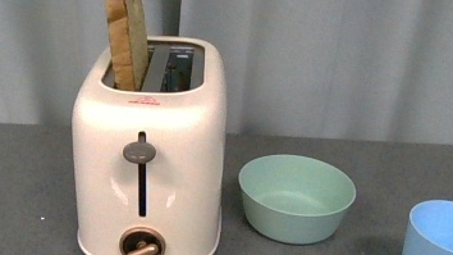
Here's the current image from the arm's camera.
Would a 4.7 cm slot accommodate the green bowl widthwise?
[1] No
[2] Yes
[1] No
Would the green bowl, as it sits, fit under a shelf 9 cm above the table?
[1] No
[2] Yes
[2] Yes
